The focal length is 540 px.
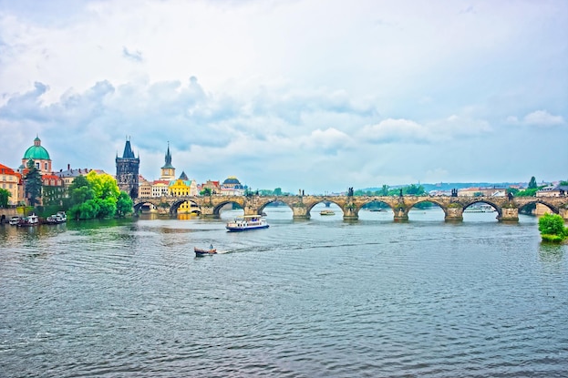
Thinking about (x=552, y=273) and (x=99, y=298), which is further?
(x=552, y=273)

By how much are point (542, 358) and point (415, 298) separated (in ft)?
33.5

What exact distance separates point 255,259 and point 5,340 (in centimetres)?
2704

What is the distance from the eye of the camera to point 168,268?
4396 cm

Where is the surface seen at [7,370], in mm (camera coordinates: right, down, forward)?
(-10612, 6972, 20849)

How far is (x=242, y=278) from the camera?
39.0 metres

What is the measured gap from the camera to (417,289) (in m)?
34.6

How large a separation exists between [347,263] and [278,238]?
78.0ft

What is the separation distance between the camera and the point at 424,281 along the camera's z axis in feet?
122

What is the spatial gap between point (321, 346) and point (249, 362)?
3.56 meters

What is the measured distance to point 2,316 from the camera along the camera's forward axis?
2796cm

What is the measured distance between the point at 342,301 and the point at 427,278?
10.1 m

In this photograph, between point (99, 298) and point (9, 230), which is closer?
point (99, 298)

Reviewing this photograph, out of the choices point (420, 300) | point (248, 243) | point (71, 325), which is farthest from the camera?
point (248, 243)

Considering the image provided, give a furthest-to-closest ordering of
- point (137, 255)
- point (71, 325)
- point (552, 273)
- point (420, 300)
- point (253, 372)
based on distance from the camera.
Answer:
point (137, 255) > point (552, 273) > point (420, 300) > point (71, 325) > point (253, 372)

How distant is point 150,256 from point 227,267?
10097 mm

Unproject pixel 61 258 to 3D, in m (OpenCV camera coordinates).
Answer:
(-19.78, 6.17, 48.26)

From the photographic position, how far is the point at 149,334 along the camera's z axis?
988 inches

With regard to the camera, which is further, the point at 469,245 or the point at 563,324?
the point at 469,245

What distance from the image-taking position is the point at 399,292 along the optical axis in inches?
1319

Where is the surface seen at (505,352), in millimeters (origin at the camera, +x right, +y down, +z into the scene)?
(9269, 6869, 22726)

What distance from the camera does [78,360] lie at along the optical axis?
21.9m

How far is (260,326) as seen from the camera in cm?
2626
